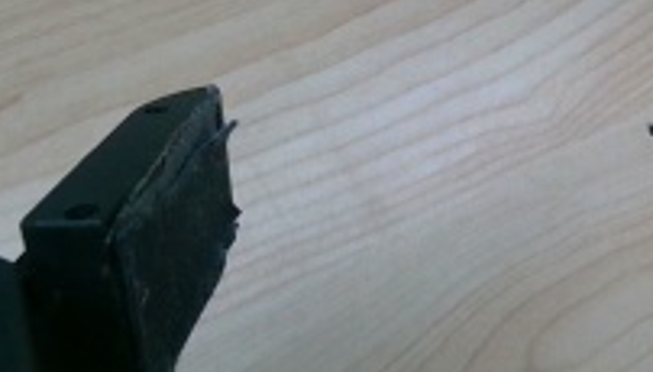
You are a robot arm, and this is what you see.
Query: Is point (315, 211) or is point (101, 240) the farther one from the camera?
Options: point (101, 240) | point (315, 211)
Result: point (315, 211)
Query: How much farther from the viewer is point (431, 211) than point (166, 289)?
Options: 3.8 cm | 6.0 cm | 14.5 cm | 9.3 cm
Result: 9.3 cm
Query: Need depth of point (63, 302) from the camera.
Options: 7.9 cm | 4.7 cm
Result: 7.9 cm
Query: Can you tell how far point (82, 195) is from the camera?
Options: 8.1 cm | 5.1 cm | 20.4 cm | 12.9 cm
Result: 8.1 cm
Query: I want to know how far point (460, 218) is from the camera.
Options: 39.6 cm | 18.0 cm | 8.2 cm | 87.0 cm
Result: 18.0 cm
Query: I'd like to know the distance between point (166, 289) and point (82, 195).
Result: 1.6 cm
